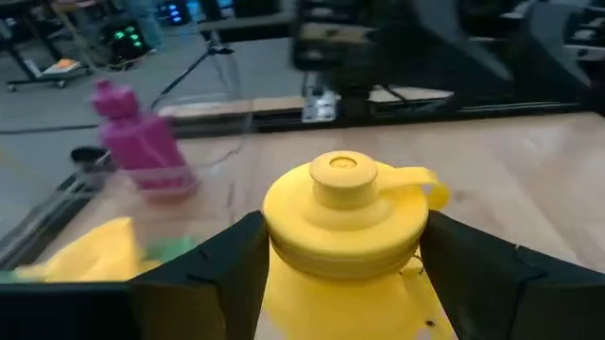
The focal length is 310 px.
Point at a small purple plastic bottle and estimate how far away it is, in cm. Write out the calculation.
Position in the image: (137, 138)
Edge pixels: (102, 80), (174, 196)
Apparent size = sqrt((174 - 102)^2 + (196 - 80)^2) = 137 px
Actual size ≈ 16.2 cm
Depth = focal length * actual size / apparent size = 310 * 16.2 / 137 = 36.7 cm
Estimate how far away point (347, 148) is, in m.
0.495
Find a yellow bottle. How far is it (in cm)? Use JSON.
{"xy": [350, 292], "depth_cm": 10.0}
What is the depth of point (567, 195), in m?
0.369
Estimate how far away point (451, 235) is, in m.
0.083
